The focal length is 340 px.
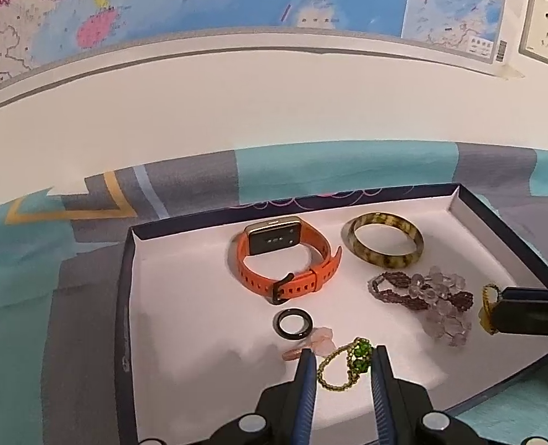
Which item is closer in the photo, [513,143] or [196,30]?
[196,30]

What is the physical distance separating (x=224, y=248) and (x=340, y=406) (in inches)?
5.71

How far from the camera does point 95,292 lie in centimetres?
22.4

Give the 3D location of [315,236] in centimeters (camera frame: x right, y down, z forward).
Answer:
(3.0, 1.0, 24.7)

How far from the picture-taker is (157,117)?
0.924 feet

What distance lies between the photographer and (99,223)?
29.3 cm

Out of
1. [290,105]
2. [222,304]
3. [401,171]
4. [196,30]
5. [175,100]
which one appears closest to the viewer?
[222,304]

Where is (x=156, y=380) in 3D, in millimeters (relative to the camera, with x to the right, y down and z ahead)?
(-70, 85, 170)

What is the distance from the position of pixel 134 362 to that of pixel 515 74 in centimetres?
49.1

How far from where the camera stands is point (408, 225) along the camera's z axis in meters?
0.271

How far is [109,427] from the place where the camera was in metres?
0.146

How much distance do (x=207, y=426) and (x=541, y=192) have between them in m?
0.550

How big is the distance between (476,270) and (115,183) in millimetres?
318

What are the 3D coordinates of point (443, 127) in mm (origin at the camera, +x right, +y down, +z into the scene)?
(191, -117, 352)

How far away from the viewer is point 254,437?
0.070m

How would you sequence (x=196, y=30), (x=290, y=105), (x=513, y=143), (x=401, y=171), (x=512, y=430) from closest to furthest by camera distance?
(x=512, y=430) < (x=196, y=30) < (x=290, y=105) < (x=401, y=171) < (x=513, y=143)

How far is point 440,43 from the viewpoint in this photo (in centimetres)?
29.4

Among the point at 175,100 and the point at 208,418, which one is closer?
the point at 208,418

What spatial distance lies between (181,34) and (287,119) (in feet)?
0.425

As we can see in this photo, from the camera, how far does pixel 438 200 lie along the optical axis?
298mm

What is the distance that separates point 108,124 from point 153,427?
0.243 m

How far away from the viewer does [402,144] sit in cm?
34.4

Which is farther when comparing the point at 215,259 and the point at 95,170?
the point at 95,170
